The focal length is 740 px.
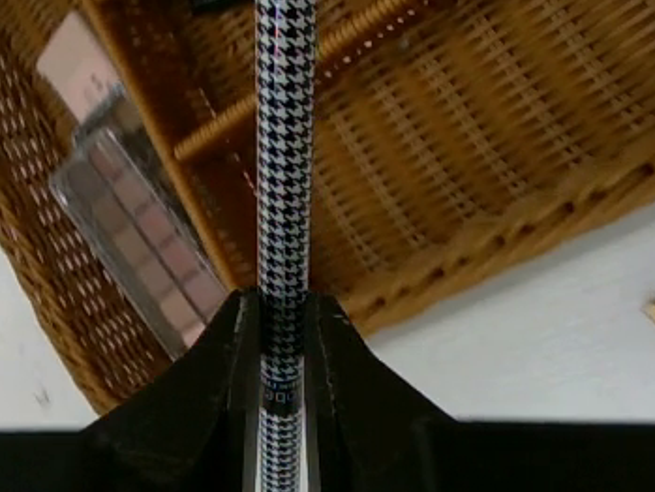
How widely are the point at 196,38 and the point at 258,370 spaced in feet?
0.88

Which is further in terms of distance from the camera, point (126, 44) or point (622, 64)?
point (126, 44)

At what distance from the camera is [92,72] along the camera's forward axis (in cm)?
38.3

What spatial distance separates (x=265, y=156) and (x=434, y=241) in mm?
224

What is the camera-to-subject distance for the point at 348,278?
35.7 cm

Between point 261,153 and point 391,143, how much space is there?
221mm

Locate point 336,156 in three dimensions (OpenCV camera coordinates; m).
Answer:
(0.004, -0.042, 0.347)

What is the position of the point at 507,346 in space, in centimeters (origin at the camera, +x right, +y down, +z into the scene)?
(7.9, 4.4, 33.4)

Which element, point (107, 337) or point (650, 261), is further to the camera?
point (107, 337)

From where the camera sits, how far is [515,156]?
30.8 centimetres

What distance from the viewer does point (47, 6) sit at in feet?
1.32

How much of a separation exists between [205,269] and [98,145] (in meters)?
0.08

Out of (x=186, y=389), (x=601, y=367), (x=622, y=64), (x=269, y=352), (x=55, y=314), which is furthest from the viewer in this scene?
(x=55, y=314)

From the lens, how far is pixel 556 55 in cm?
29.2

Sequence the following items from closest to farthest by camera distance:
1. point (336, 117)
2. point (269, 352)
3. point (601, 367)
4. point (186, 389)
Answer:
point (186, 389) < point (269, 352) < point (601, 367) < point (336, 117)

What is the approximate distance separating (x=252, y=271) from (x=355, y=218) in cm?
5.6

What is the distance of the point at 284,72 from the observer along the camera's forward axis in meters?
0.10

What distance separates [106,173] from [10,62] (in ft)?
0.37

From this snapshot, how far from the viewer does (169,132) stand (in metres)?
0.33

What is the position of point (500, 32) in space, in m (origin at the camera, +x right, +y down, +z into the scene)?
(0.069, -0.086, 0.299)

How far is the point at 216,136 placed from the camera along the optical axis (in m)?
0.31

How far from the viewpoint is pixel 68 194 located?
0.38m

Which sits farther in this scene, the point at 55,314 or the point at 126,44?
the point at 55,314
